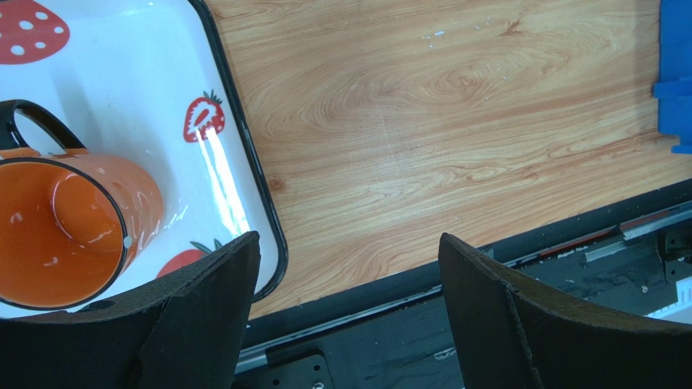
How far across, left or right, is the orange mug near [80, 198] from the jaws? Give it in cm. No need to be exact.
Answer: 21 cm to the left
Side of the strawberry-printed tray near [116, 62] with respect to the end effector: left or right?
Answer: left
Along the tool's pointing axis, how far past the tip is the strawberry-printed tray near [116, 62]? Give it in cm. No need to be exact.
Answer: 16 cm
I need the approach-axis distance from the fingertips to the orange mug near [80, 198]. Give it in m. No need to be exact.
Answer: 0.09 m
